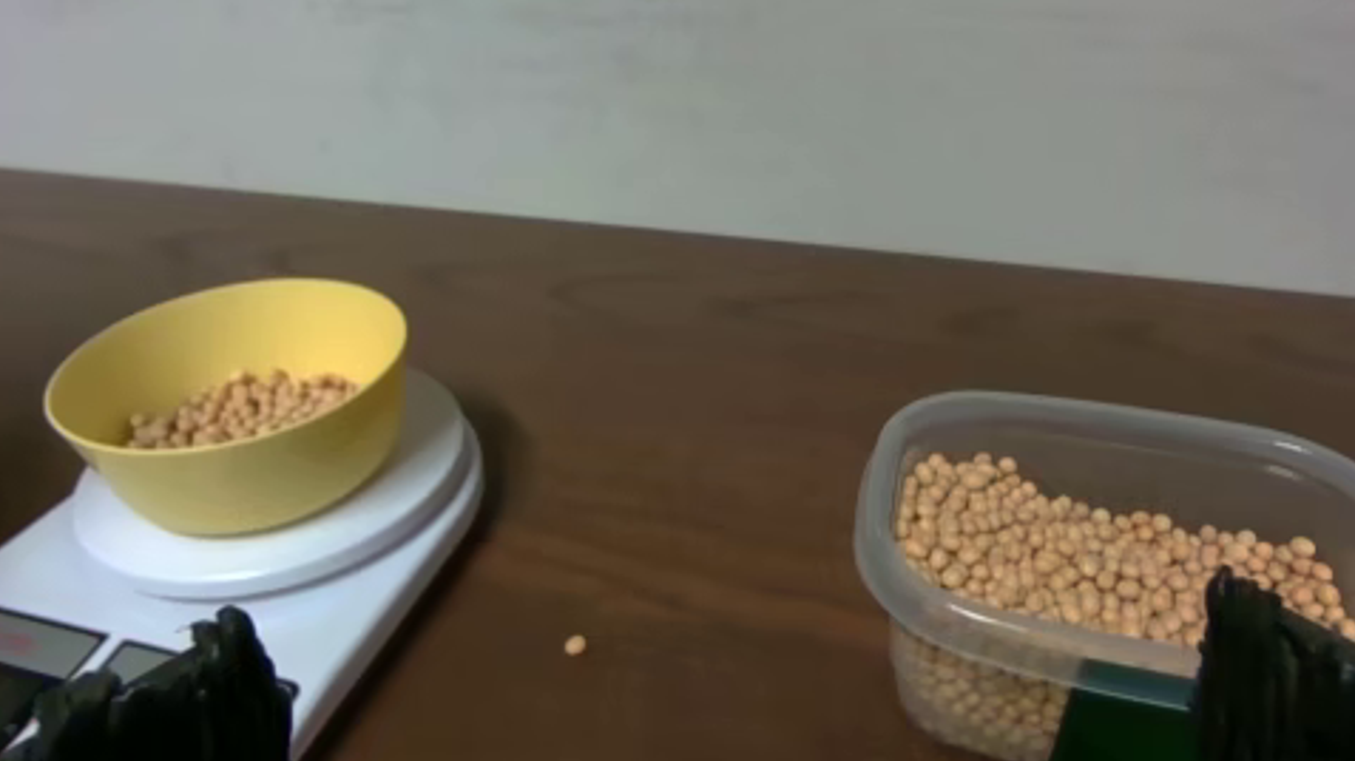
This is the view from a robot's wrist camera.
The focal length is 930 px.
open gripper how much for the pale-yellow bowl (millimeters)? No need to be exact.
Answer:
109 mm
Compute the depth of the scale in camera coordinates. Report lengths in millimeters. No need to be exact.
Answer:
308 mm
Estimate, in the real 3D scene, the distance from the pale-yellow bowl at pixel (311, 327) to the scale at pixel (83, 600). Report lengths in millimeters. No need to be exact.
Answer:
125 mm
